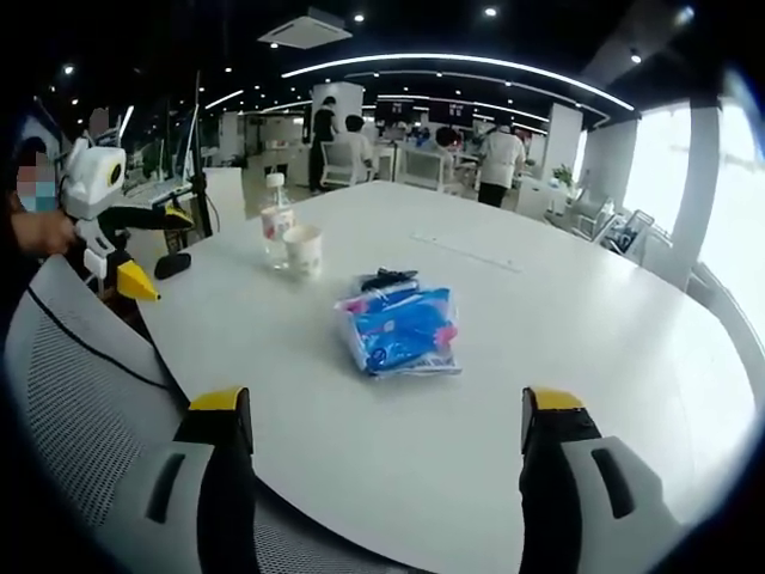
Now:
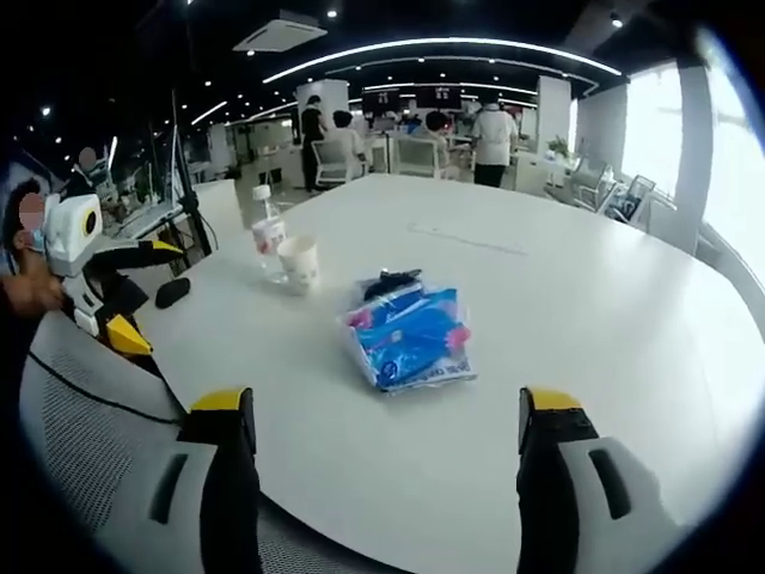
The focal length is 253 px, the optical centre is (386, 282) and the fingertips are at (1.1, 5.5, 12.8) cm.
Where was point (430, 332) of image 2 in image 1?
[421, 327]
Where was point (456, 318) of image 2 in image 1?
[446, 316]
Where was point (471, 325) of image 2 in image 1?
[459, 325]
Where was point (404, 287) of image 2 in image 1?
[400, 284]
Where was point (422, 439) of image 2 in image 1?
[406, 424]
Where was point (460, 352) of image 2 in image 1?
[447, 348]
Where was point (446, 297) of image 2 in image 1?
[439, 296]
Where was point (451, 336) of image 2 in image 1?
[439, 333]
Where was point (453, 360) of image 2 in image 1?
[439, 355]
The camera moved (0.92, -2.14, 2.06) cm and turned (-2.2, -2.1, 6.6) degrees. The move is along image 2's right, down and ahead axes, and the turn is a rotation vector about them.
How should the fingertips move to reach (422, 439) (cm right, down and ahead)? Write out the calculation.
Same point in image 1: (406, 424)
Lens distortion: too large to triangulate
Depth ≈ 21.1 cm
Right of the camera ≈ 3.5 cm
Down from the camera ≈ 15.4 cm
From the fingertips = (right, down, depth) - fingertips = (3.5, 15.4, 21.1) - (1.1, 5.5, 12.8) = (2.4, 9.9, 8.3) cm
Would the fingertips close on that exact spot? no
